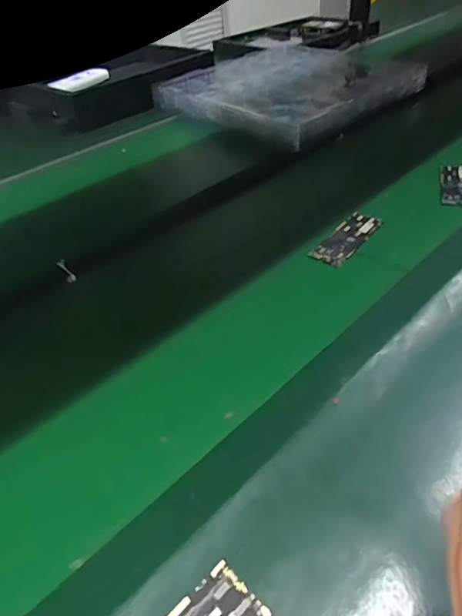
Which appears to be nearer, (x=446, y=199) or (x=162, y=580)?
(x=162, y=580)

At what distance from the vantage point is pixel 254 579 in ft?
0.973

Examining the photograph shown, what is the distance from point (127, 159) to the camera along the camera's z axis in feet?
2.916

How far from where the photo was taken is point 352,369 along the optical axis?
0.412m

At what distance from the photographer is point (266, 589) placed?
0.959ft

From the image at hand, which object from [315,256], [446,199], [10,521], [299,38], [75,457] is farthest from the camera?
[299,38]

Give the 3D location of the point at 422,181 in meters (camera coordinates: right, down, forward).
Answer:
(0.292, -0.193, 0.702)

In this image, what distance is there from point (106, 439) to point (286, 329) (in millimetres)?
223

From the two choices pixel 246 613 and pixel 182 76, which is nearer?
pixel 246 613

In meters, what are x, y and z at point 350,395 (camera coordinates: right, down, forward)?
(0.103, 0.075, 0.396)

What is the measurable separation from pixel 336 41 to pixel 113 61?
0.644 m

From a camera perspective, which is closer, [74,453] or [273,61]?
[74,453]

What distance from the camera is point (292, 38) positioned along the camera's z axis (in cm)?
138.5

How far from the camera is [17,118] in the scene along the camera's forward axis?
1006 millimetres

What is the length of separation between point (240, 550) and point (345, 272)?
1.069ft

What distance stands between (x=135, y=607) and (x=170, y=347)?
0.270 metres

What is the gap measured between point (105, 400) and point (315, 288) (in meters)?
0.259

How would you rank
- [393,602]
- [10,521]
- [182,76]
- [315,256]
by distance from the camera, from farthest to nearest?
[182,76] > [315,256] > [10,521] > [393,602]

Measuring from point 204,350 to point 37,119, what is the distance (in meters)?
0.764

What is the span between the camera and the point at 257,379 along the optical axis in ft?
1.637

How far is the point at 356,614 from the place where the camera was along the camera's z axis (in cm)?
27.6

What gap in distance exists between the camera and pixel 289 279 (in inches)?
20.54

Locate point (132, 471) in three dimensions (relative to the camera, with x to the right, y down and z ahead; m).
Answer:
(-0.104, 0.173, 0.488)
